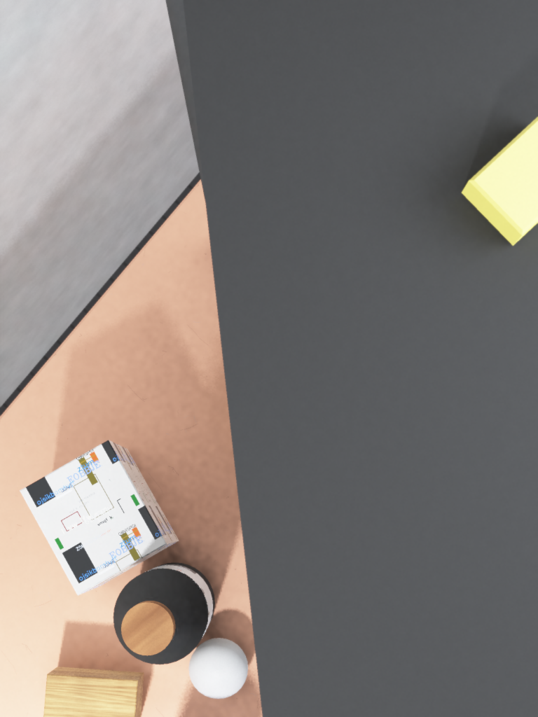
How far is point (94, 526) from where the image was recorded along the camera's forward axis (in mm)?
894

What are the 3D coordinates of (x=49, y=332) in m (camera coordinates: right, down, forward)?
(-0.303, -0.035, 1.884)

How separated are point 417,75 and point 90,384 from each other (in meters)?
0.594

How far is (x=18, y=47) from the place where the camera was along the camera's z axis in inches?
43.15

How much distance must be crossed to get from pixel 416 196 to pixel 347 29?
0.211ft

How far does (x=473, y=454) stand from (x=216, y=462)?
0.572 meters

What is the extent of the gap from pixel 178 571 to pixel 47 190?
643 mm

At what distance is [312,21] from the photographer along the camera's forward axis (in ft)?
1.580

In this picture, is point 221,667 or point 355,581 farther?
point 221,667

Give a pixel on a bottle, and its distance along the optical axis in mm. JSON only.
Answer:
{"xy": [164, 613], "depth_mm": 783}

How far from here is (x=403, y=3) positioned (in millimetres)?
482

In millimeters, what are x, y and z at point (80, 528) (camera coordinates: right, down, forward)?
(-123, 112, 894)

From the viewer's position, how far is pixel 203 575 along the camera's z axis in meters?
1.010

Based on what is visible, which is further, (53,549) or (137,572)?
(137,572)

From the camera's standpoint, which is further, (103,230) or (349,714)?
(103,230)

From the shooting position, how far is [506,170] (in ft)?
1.495

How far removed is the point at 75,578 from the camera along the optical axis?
0.891m

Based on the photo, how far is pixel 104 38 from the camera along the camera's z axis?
125.1cm
